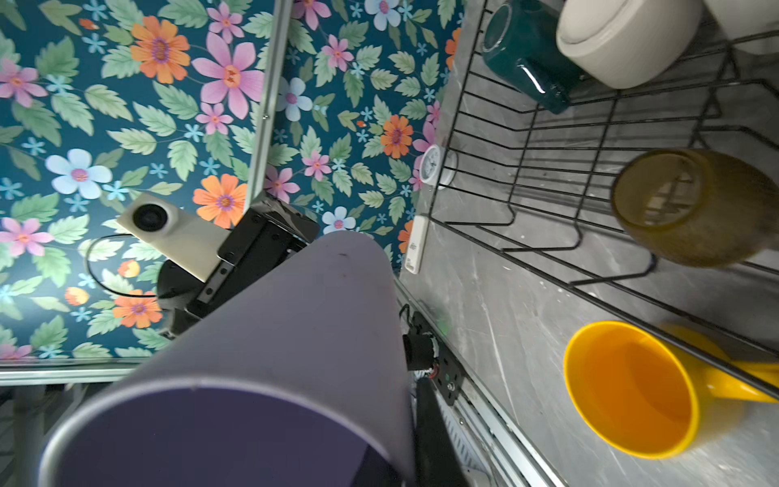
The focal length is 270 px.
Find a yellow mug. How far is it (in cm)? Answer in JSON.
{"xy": [647, 396], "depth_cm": 24.5}
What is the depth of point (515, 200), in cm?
42.8
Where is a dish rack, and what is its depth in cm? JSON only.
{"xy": [528, 179], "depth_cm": 41.1}
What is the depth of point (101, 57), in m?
0.50
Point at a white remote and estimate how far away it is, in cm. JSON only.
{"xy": [418, 237], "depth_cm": 66.3}
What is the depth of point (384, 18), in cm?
66.2
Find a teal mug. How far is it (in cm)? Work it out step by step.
Pixel: (520, 53)
Endpoints: (490, 19), (579, 79)
Size in pixels = sqrt((579 - 490)**2 + (79 - 19)**2) = 107 px
Actual size ~ 12.4 cm
Depth = focal length * actual size / size in pixels = 270 * 12.4 / 107 = 31.3 cm
